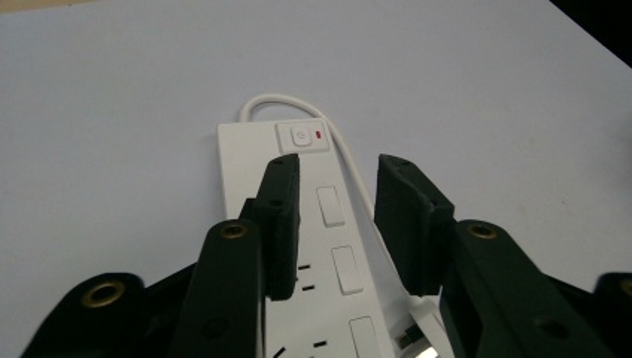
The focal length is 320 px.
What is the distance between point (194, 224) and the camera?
227 millimetres

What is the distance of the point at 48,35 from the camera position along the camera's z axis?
0.925 feet

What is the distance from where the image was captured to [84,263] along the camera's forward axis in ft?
0.665

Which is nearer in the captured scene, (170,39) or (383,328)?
(383,328)

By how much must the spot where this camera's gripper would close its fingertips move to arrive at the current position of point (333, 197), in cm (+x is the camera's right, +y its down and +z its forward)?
(0.2, 1.1, 11.6)

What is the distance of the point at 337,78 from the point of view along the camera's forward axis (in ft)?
1.043

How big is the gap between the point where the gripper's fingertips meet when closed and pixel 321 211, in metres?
0.113

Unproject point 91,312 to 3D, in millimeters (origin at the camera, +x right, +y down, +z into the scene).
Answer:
(-39, 23, 56)

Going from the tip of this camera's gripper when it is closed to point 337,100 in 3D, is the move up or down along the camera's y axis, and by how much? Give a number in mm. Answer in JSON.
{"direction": "up", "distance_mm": 76}

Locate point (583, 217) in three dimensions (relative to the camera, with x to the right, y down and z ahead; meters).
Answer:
(0.245, 0.035, 0.294)

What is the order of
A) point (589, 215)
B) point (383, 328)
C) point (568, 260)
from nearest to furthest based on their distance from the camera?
point (383, 328) < point (568, 260) < point (589, 215)

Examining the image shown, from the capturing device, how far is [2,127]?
0.234 meters

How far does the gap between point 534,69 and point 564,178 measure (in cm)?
15.3

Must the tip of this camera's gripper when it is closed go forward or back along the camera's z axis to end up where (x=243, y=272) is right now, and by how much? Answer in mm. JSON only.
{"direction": "back", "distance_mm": 49}

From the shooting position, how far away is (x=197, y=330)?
0.166 feet

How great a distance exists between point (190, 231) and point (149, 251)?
0.028 m

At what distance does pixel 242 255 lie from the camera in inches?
2.62

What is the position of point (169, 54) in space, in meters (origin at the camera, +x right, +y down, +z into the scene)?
(-0.135, -0.115, 0.295)

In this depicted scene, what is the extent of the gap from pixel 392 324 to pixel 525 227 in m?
0.152

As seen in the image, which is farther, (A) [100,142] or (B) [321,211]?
(A) [100,142]

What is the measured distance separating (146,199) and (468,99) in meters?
0.317

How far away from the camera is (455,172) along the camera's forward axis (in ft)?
0.950

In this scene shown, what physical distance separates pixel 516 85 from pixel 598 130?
0.102 metres

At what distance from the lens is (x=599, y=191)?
1.030 ft

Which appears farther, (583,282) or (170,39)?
(170,39)

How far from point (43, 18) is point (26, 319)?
0.857 feet

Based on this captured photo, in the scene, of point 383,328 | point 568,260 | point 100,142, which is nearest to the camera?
point 383,328
